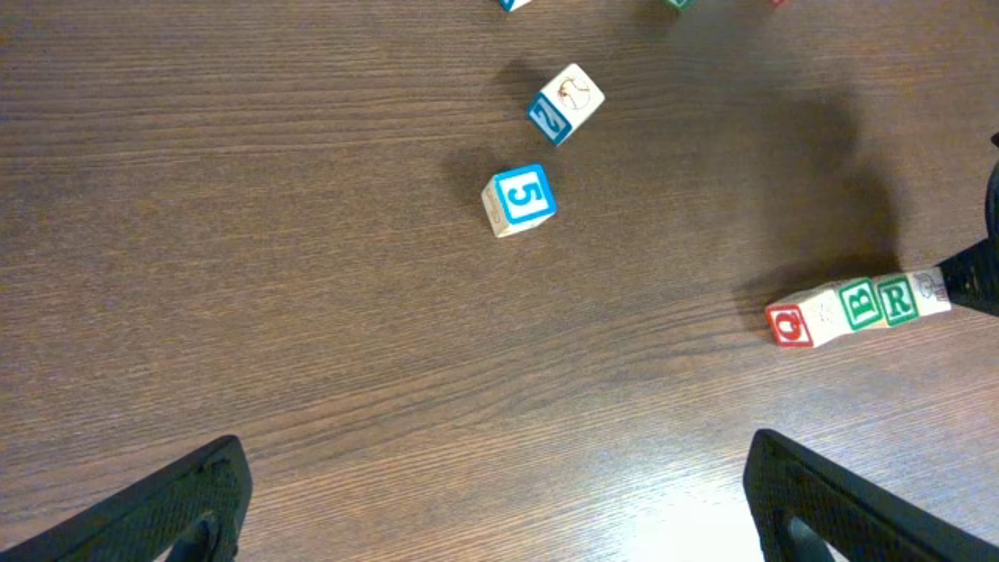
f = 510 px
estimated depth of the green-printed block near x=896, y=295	329 millimetres
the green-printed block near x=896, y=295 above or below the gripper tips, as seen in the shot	above
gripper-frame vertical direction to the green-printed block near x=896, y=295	down
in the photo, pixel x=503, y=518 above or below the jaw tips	below
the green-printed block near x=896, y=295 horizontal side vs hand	right
